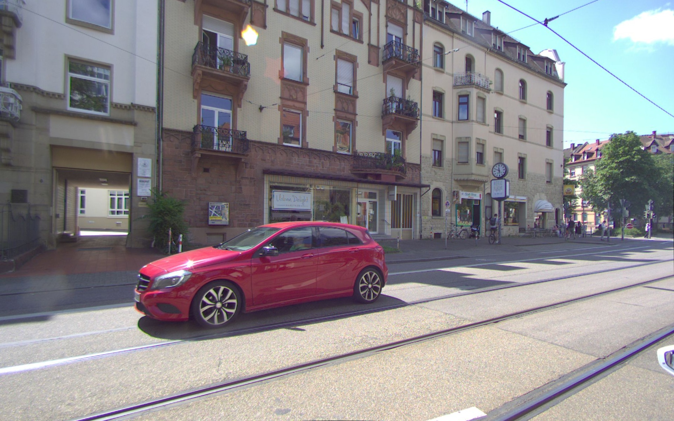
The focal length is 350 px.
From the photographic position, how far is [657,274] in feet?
32.2

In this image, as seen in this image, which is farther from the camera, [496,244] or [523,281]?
[496,244]

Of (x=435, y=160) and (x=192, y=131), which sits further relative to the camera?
(x=435, y=160)

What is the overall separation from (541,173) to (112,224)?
42.4m

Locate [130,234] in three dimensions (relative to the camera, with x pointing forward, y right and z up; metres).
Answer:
(14.42, -8.72, -0.85)

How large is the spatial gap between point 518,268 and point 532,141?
88.8 feet

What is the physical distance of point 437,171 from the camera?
25.4 meters

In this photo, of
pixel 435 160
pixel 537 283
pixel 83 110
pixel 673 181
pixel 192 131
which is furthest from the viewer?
pixel 673 181

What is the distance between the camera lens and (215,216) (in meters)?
16.3

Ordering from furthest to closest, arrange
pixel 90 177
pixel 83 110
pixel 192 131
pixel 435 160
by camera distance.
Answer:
pixel 435 160 → pixel 90 177 → pixel 192 131 → pixel 83 110

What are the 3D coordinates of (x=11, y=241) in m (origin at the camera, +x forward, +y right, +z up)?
(9.15, -8.69, -0.74)

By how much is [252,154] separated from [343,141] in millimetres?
5955

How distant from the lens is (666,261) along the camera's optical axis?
42.4 ft

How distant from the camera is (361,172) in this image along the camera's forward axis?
2152 centimetres

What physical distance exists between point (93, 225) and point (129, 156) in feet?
79.6

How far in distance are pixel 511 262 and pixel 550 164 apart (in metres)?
28.0

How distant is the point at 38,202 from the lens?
12773mm

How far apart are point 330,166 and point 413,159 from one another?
6939 mm

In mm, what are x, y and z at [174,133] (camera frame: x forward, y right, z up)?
(15588, -7442, 3441)

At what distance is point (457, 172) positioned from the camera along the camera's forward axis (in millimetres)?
26082

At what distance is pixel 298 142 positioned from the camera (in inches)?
759

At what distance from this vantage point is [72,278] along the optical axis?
8.11 metres

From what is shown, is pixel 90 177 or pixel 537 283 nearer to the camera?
pixel 537 283
